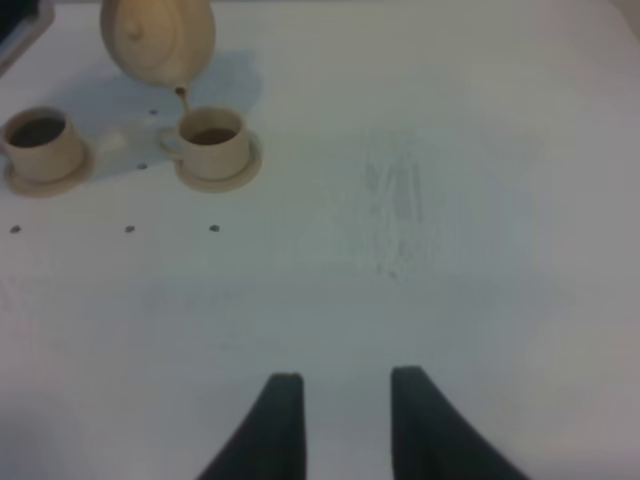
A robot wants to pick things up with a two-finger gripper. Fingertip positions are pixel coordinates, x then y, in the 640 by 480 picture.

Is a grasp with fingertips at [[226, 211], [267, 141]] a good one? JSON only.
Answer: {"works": false, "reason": "slips"}

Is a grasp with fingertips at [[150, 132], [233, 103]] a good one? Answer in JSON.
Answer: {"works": false, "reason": "misses"}

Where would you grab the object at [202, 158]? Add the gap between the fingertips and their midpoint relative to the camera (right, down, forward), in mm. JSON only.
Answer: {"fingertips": [[162, 160], [262, 150]], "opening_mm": 83, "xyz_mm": [-88, -74, 503]}

